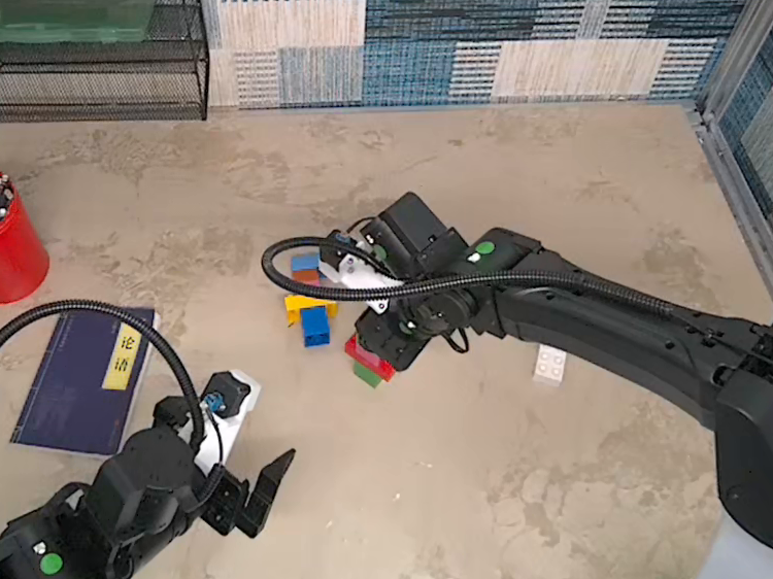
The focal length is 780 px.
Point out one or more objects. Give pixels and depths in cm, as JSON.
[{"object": "red long lego brick", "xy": [388, 372], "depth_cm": 92.4}, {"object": "black wire shelf rack", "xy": [127, 46], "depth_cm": 117.5}]
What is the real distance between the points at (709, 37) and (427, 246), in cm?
75.3
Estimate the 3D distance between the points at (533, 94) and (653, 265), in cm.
34.5
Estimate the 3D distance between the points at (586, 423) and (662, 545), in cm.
14.2
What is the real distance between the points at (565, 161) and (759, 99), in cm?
29.4
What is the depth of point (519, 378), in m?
0.95
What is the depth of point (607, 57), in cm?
121.2
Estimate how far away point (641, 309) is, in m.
0.55
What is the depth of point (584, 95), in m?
1.27
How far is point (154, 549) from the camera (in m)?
0.64
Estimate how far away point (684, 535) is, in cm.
83.6
